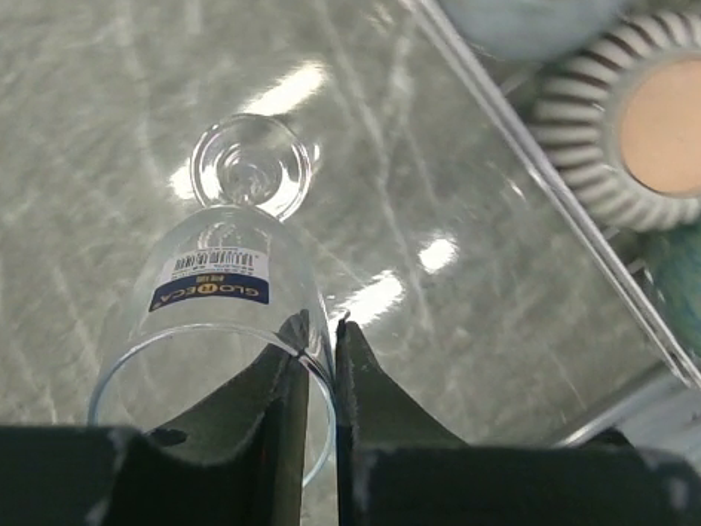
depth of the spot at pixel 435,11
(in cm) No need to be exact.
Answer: I'd estimate 25 centimeters.
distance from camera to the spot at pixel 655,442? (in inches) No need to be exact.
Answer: I'd say 17 inches.
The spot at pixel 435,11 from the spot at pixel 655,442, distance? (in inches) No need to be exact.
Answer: Close to 14 inches.
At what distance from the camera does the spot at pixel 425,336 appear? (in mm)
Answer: The spot at pixel 425,336 sits about 406 millimeters away.
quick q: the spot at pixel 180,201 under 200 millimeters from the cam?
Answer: No.
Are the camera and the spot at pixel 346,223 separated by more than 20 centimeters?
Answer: Yes.
